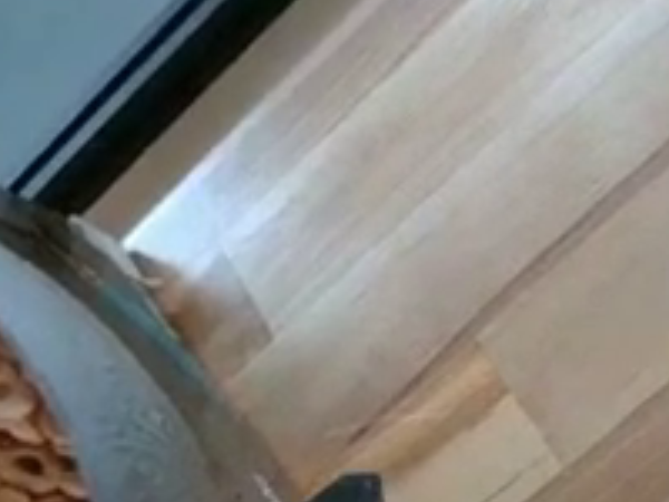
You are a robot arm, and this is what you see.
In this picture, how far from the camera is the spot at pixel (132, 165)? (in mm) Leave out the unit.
373
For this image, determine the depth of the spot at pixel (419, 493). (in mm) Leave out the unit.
269
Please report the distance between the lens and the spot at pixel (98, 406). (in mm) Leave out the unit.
254
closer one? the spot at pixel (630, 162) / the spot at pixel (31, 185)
spot at pixel (630, 162)
